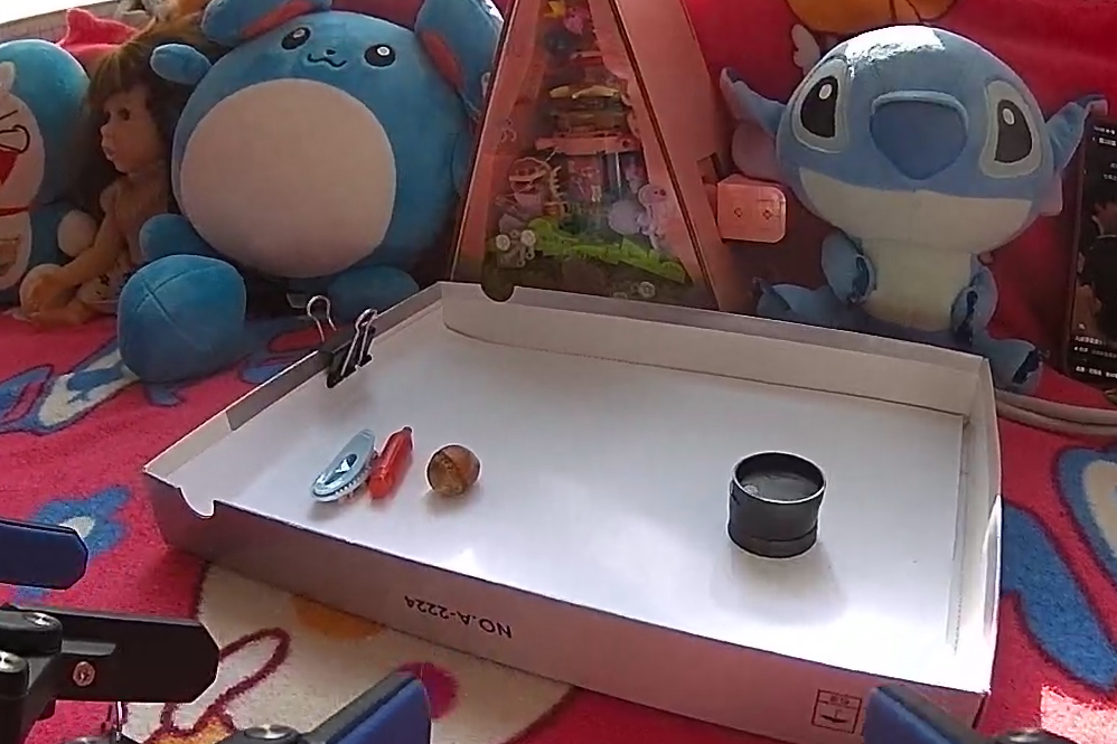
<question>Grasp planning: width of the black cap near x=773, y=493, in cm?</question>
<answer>3 cm</answer>
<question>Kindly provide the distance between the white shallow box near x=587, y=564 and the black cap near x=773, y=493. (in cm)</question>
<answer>7 cm</answer>
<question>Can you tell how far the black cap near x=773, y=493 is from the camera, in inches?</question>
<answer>12 in</answer>
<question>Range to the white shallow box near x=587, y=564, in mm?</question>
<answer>294 mm</answer>
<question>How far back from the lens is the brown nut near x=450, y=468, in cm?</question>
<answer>32 cm</answer>
